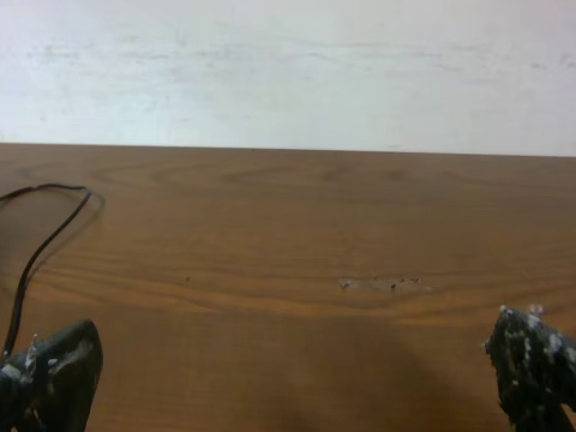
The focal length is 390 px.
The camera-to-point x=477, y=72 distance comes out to 20.6 in.
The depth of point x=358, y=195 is 18.9 in.
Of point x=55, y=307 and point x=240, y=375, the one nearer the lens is point x=240, y=375.
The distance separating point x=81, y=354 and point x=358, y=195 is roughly 16.5 in.
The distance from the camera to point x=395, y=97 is 21.7 in.
